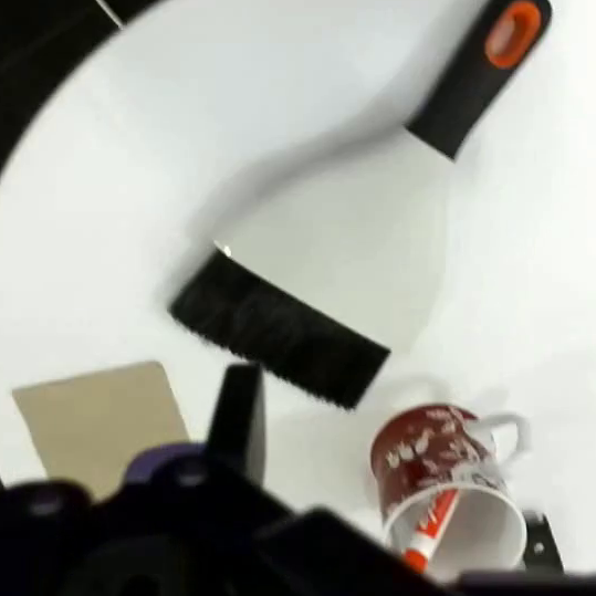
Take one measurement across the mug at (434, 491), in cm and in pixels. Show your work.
True size ≈ 8.2 cm
Edges: (378, 490), (508, 494)
Size in pixels = √((508 - 378)² + (494 - 490)²) = 130 px
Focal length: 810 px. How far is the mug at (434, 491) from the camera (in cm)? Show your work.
Distance = focal length · true size / size in pixels = 810 · 8.2 / 130 = 51.1 cm
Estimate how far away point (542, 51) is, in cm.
46.7
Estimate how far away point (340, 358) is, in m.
0.540
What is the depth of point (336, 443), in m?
0.586
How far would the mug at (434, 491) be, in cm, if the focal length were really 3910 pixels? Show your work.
Distance = focal length · true size / size in pixels = 3910 · 8.2 / 130 = 246.6 cm
